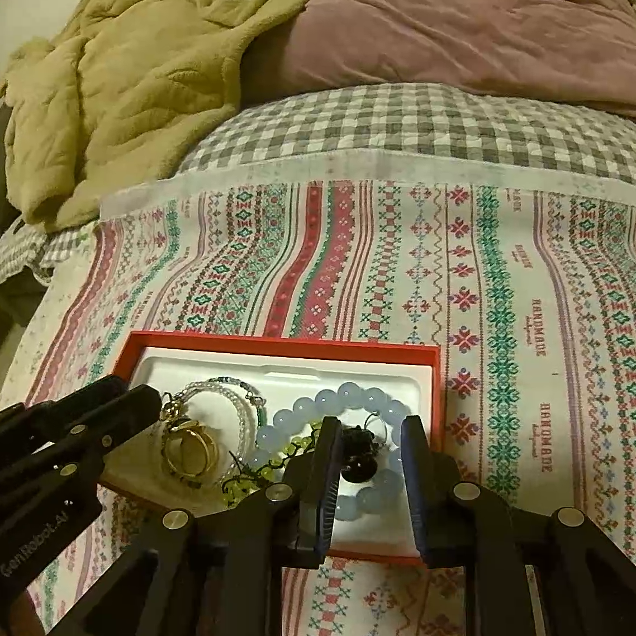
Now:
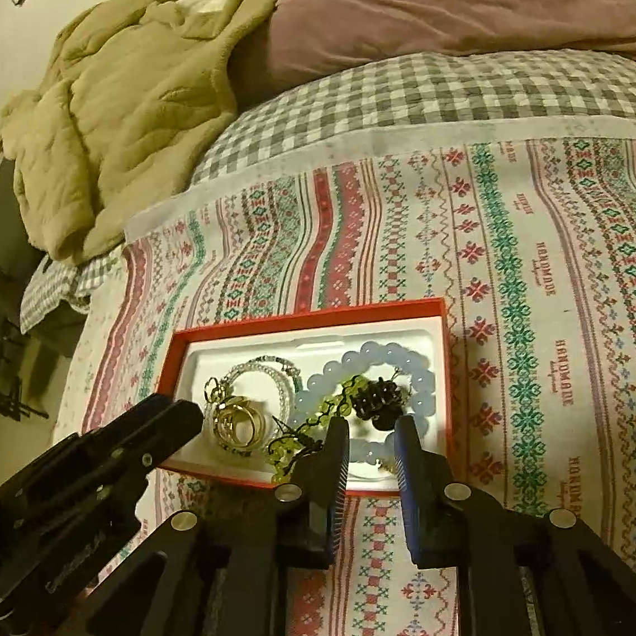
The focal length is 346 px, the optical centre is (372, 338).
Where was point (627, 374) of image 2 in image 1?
[609, 445]
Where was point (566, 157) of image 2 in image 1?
[571, 215]
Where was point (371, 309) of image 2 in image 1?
[352, 347]
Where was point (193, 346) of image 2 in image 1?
[149, 350]
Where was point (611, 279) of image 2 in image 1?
[602, 347]
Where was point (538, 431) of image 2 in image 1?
[513, 495]
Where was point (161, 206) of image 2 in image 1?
[143, 189]
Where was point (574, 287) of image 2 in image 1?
[565, 351]
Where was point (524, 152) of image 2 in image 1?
[530, 203]
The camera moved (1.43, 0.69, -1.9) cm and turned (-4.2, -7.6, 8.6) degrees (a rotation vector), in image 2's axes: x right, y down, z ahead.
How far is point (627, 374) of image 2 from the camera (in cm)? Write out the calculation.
Same point in image 1: (609, 445)
Lens distortion: too large to triangulate
Depth by eye ≈ 16.1 cm
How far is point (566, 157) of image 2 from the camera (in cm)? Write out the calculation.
Same point in image 1: (571, 215)
Lens distortion: too large to triangulate
Depth by eye ≈ 23.2 cm
